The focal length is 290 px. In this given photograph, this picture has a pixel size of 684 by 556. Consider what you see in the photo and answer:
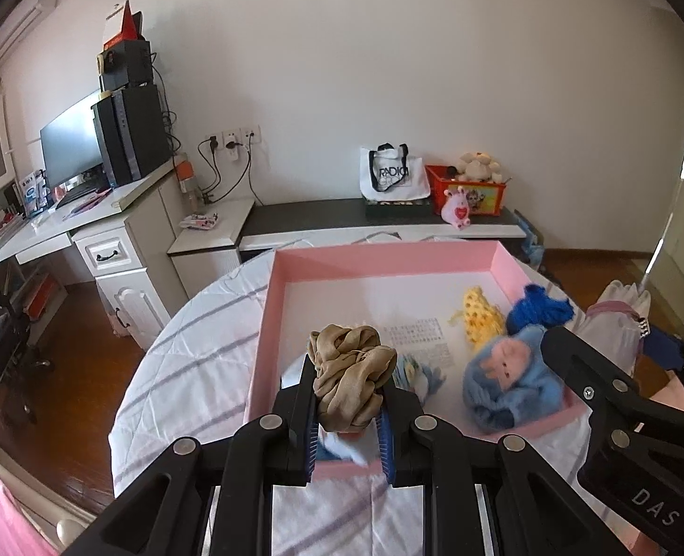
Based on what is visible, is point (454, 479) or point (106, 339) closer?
point (454, 479)

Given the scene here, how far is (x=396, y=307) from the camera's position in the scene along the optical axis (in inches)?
16.28

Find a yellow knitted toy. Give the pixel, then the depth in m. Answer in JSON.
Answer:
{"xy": [480, 314], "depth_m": 0.352}

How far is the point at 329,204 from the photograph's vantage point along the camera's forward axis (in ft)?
4.546

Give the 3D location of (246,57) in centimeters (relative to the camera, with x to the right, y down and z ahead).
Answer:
(-39.6, -92.0, 91.1)

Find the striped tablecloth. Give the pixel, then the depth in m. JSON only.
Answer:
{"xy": [193, 368], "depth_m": 0.338}

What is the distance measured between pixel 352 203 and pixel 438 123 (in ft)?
1.846

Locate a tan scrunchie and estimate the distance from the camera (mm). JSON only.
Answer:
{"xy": [348, 375], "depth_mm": 101}

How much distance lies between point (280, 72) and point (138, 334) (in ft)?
4.296

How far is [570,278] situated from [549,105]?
1.256 metres

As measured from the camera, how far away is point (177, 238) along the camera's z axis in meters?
1.143

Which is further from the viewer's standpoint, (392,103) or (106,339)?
(106,339)

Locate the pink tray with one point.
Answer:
(381, 257)

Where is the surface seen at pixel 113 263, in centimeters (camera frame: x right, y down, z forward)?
(-84.3, -6.6, 83.9)

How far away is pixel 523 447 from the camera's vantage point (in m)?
0.061

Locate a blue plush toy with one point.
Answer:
[508, 382]

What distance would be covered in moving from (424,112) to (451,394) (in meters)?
1.205

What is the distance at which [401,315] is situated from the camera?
400 millimetres

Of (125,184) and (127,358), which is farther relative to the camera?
(127,358)

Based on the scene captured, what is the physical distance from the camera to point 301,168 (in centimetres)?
125.8

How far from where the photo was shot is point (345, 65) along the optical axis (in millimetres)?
974

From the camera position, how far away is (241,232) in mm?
1220
